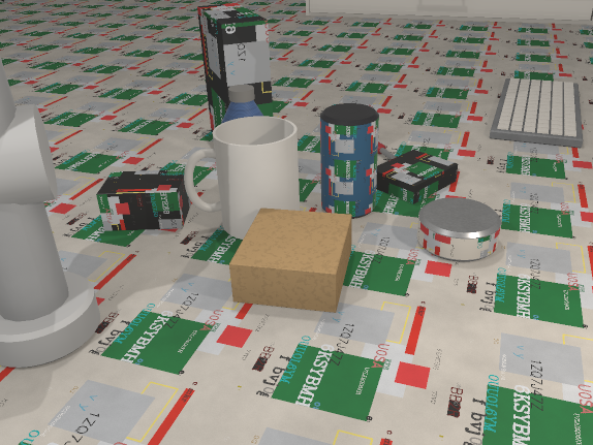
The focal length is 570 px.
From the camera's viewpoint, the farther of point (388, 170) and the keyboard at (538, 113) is the keyboard at (538, 113).
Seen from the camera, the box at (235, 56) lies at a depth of 74.2 centimeters.
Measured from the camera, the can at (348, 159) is 63.0 centimeters away.
